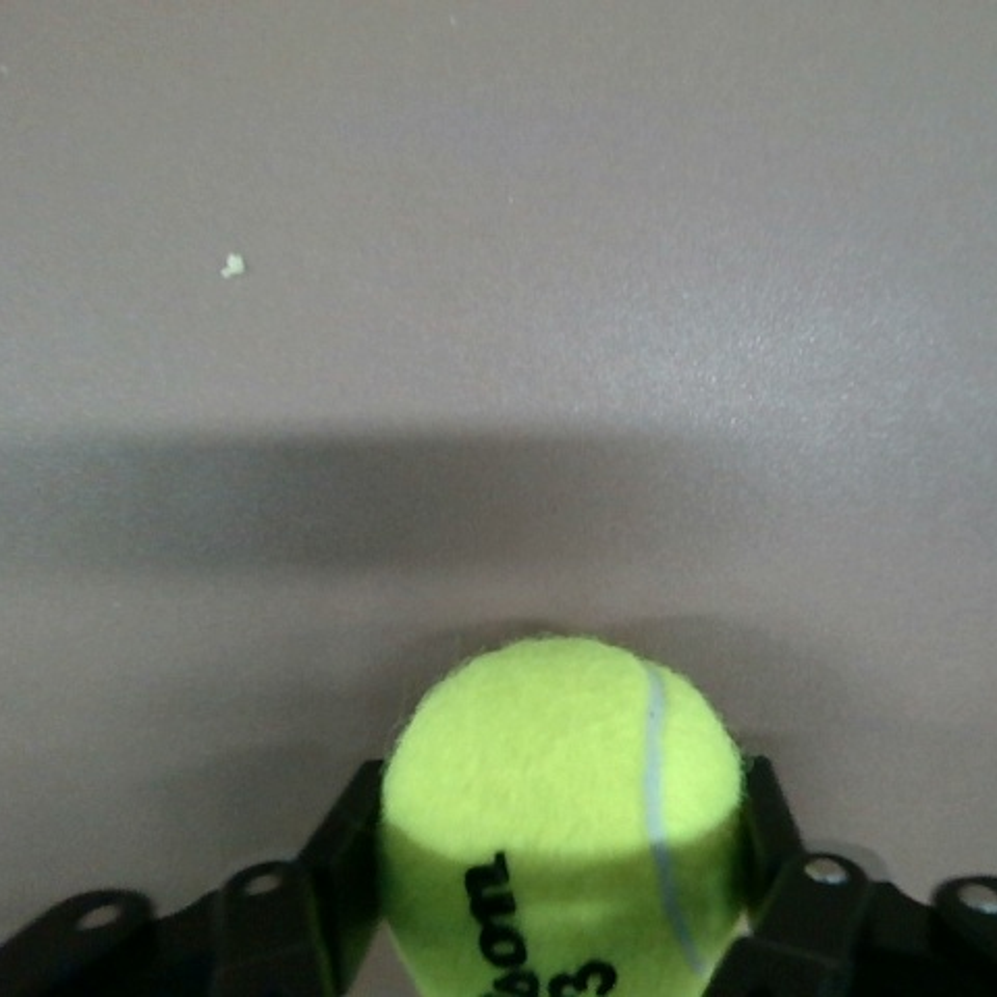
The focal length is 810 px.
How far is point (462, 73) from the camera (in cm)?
16.0
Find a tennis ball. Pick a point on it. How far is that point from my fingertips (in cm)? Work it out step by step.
Where the fingertips would meet: pixel (566, 794), depth ≈ 16.4 cm
Tennis ball: pixel (566, 779), depth ≈ 12.4 cm
Ahead = object depth - fingertip depth = 12.4 - 16.4 = -4.0 cm
Right of the fingertips ≈ 0.2 cm
Down from the fingertips ≈ -1.7 cm
Straight-line distance = sqrt(ahead^2 + right^2 + down^2) = sqrt((-4.0)^2 + 0.2^2 + (-1.7)^2) = 4.4 cm
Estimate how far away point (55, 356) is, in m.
0.16
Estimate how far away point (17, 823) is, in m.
0.17
